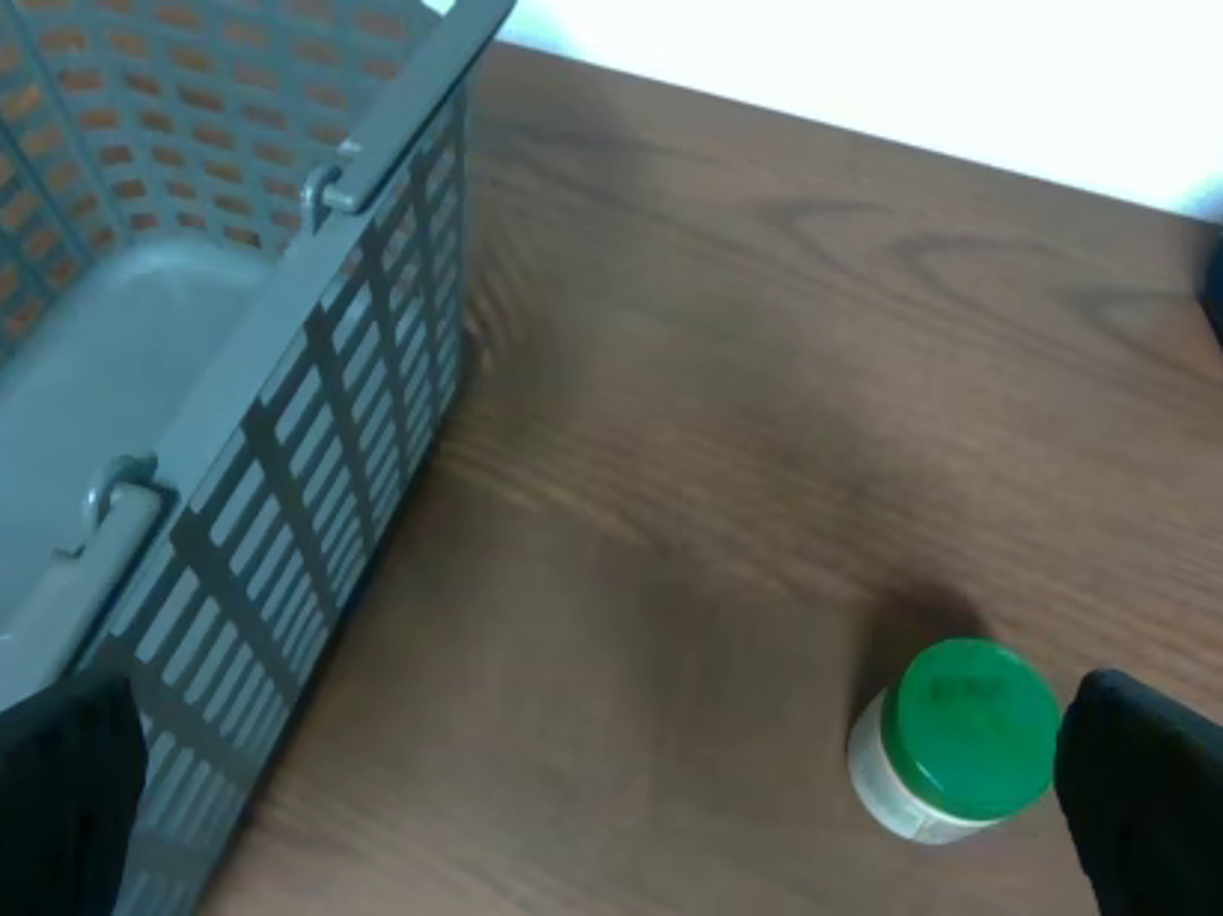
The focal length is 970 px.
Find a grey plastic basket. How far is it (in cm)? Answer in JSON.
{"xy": [55, 111], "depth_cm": 47.5}
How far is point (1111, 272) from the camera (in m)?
0.612
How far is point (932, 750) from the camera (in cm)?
36.9
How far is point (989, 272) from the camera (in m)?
0.610
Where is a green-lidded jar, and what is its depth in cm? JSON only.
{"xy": [953, 736], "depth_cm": 37.2}
